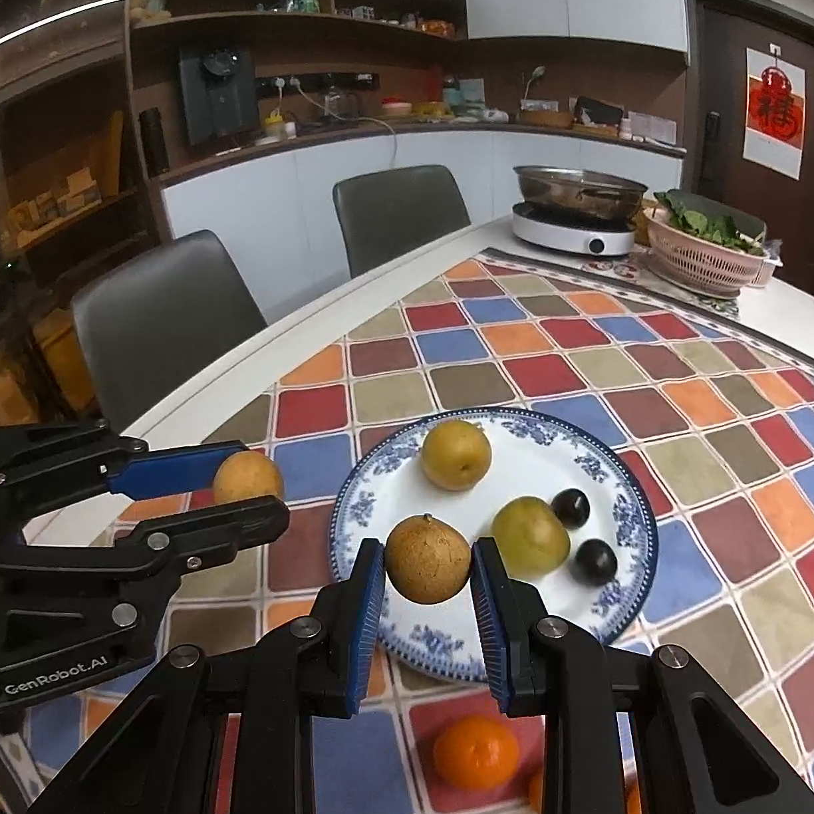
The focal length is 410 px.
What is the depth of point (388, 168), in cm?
114.7
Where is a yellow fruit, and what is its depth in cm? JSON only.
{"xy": [455, 451], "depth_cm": 26.7}
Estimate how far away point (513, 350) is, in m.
0.427
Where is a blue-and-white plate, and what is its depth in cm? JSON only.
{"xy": [541, 454], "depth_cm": 30.7}
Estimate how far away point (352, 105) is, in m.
1.186
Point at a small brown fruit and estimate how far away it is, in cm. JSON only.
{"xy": [249, 473], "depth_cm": 13.7}
